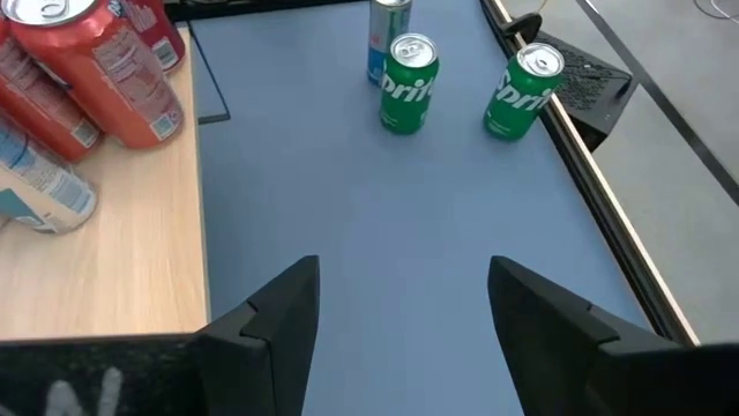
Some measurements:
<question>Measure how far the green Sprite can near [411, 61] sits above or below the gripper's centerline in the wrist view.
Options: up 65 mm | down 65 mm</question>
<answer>up 65 mm</answer>
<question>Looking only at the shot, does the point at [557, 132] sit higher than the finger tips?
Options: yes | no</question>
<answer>yes</answer>
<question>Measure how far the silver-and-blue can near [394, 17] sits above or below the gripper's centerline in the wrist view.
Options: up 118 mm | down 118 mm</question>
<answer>up 118 mm</answer>
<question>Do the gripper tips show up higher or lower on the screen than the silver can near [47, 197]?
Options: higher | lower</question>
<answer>lower</answer>
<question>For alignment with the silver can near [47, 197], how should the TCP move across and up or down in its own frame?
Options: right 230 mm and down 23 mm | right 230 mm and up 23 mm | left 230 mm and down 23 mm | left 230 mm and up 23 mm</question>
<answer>left 230 mm and down 23 mm</answer>
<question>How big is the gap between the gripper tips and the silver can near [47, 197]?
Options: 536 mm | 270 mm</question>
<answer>270 mm</answer>
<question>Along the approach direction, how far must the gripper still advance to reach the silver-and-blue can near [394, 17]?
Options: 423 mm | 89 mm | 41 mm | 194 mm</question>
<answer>423 mm</answer>
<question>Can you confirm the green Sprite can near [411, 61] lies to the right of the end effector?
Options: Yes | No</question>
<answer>Yes</answer>
